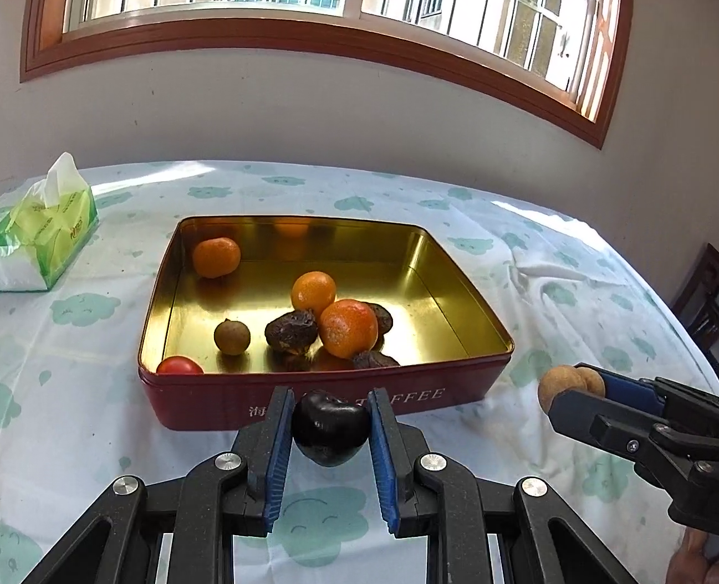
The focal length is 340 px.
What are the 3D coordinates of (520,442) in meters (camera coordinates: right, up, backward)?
(0.119, -0.106, -0.209)

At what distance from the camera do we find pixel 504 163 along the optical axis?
0.774m

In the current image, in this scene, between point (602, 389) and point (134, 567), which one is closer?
point (134, 567)

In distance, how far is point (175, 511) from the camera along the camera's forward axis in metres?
0.060

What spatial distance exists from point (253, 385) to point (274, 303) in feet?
0.416

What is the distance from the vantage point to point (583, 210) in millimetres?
906

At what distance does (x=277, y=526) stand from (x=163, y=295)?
0.170 m

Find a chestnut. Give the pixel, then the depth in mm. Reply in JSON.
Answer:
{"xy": [330, 429], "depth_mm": 104}

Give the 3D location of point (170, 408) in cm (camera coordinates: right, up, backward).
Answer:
(-9.8, -6.0, -15.1)

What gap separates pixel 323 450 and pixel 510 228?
1.851 ft

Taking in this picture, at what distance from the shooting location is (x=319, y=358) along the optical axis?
0.237m

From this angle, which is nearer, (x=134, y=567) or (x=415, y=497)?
(x=134, y=567)

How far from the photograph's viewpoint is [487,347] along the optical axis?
248 millimetres

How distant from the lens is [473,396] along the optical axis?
0.228 metres

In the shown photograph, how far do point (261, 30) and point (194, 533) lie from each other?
723mm

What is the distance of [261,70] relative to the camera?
1.808 feet

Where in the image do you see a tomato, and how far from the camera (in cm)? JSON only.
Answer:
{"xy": [179, 365], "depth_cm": 16.9}

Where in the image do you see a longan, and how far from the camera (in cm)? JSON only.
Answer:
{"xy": [231, 337], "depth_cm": 21.2}

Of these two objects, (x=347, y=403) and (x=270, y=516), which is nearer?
(x=270, y=516)

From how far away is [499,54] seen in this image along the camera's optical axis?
2.578 feet
